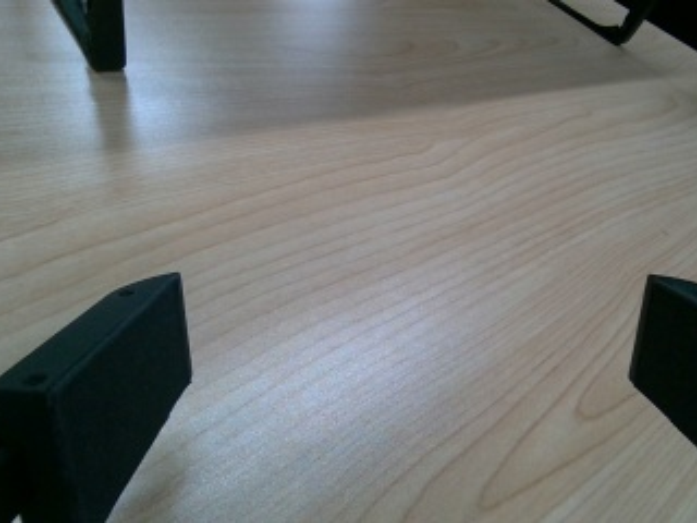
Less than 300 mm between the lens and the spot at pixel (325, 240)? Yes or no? Yes
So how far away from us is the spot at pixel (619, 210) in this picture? 243 mm
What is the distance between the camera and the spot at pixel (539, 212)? 221 mm
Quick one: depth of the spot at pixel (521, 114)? 283 mm
